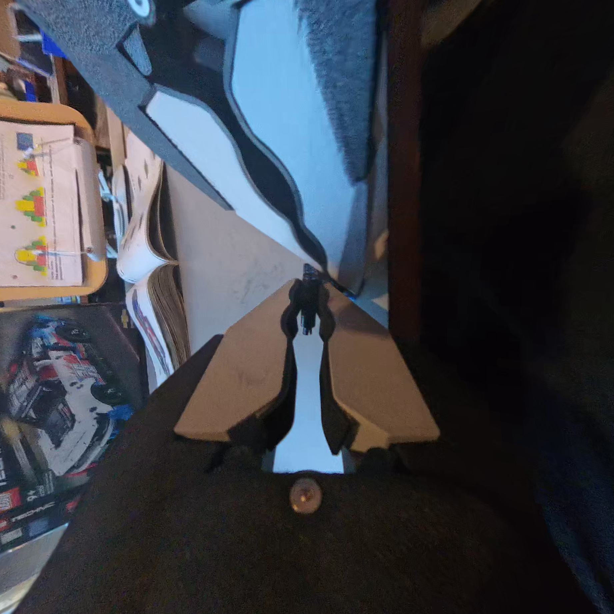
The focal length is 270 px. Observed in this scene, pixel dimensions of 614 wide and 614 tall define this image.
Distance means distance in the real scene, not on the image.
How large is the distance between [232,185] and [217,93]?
26 mm

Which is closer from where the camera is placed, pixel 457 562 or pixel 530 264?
pixel 457 562

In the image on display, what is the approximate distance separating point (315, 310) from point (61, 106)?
0.670 metres

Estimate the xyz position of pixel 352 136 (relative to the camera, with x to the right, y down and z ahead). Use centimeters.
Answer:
(1.1, -4.2, 6.6)

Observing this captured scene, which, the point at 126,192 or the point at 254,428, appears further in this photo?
the point at 126,192

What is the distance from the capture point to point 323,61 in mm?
56

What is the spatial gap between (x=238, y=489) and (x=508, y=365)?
19.6cm

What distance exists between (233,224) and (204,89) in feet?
0.551

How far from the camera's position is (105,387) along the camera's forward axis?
584 mm

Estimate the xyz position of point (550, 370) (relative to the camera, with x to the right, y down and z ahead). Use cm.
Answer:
(14.4, 3.7, 15.8)

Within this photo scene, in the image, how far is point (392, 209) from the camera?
127 mm

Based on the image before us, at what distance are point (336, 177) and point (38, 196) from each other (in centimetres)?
64.2

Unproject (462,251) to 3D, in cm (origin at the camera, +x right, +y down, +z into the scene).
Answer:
(10.9, -3.9, 18.8)

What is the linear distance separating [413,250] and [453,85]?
0.129 m

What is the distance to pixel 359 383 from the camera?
3.02 inches

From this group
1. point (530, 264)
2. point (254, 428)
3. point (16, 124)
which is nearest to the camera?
point (254, 428)

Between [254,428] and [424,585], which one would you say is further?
[254,428]

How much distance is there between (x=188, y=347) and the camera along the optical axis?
357mm

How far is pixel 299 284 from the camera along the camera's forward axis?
0.127m

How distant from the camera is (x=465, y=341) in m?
0.197

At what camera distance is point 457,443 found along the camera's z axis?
6.2 cm

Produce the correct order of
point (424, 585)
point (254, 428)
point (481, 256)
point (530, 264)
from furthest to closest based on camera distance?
point (481, 256) → point (530, 264) → point (254, 428) → point (424, 585)

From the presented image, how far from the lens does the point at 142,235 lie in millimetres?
350
